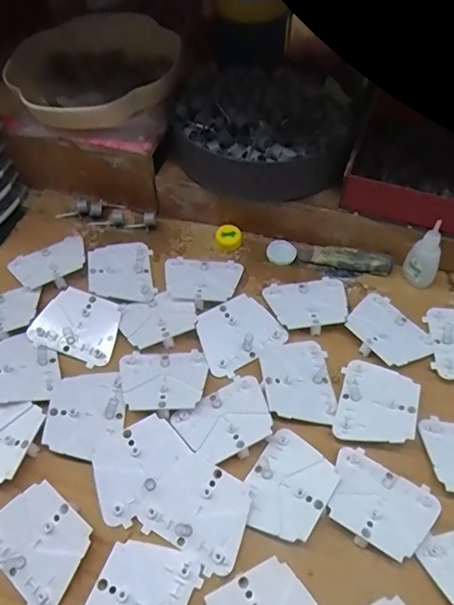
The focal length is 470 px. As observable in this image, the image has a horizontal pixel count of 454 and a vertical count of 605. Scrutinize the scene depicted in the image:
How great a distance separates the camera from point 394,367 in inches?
17.08

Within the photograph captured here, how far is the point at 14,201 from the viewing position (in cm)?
58.2

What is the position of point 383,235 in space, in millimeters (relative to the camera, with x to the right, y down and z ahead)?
(166, -71, 505)

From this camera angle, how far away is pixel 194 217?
1.845 ft

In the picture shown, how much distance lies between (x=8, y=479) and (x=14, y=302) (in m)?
0.180

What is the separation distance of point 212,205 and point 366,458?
0.315 metres

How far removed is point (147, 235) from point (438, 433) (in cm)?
36.7

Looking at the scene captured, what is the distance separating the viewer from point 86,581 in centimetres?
34.7

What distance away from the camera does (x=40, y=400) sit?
0.416 metres

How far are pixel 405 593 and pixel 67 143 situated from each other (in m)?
0.537

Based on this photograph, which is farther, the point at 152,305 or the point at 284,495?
the point at 152,305

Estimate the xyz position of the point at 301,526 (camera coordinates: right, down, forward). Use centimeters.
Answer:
(5.6, 16.8, 35.5)

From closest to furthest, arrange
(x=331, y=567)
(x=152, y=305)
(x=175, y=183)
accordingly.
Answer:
(x=331, y=567)
(x=152, y=305)
(x=175, y=183)

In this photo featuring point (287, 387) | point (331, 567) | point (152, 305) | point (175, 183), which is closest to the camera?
point (331, 567)

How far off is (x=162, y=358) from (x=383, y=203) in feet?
0.877

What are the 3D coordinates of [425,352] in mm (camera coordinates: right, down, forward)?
(186, 47, 445)

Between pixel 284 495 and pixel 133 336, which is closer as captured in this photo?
pixel 284 495

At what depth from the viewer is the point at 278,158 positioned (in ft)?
1.597

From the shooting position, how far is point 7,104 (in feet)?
1.726

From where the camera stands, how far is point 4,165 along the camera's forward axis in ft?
1.824

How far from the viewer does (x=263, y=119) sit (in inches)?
21.01

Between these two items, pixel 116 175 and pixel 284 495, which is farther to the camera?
pixel 116 175

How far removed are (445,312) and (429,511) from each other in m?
0.194
